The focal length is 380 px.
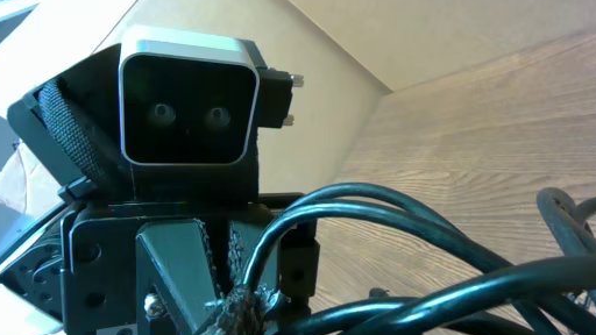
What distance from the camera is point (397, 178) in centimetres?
76.3

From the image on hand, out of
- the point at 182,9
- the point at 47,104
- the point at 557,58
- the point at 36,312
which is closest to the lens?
the point at 47,104

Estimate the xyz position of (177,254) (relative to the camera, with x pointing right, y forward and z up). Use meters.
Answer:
(-0.038, 0.121, -0.027)

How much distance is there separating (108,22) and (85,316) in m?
0.892

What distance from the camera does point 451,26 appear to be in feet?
2.276

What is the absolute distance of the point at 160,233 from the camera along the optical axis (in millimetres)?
127

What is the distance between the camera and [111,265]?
5.45 inches

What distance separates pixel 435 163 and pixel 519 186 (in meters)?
0.200

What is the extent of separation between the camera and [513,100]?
587 millimetres

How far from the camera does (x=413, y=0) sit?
694 mm

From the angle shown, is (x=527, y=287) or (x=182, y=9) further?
(x=182, y=9)

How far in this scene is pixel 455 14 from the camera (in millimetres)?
661

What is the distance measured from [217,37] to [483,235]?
46.9 cm

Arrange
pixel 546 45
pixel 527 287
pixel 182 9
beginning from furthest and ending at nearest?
pixel 182 9 > pixel 546 45 > pixel 527 287

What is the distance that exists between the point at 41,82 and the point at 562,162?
956mm

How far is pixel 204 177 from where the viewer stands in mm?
146

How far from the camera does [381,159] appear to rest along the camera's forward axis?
87.6cm

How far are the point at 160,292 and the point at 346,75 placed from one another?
0.996m

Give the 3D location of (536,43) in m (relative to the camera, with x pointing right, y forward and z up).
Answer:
(0.401, 0.610, 0.209)

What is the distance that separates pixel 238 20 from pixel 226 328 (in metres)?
0.984

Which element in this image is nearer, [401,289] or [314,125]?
[401,289]

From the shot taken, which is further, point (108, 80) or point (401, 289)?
point (401, 289)

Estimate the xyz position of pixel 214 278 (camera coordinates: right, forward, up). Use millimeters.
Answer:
(-25, 116, -34)
